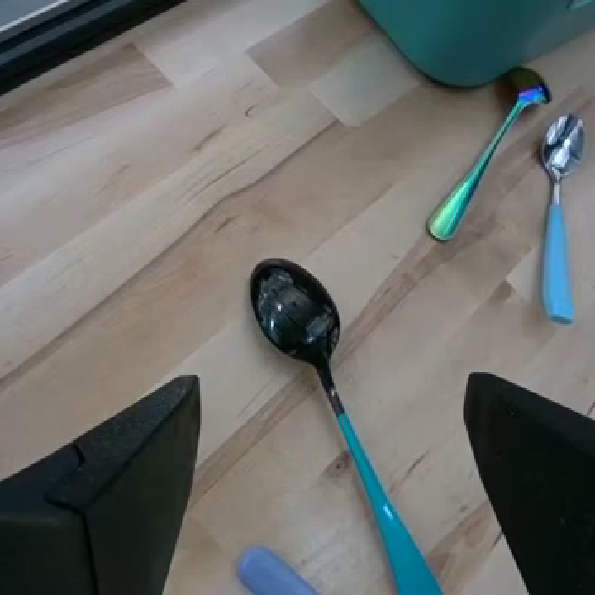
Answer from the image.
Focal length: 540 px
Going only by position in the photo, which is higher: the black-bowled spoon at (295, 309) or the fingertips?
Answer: the black-bowled spoon at (295, 309)
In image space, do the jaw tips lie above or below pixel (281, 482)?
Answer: above
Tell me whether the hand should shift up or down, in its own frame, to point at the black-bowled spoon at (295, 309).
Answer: down
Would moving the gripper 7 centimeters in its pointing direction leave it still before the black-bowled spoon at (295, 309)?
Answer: yes
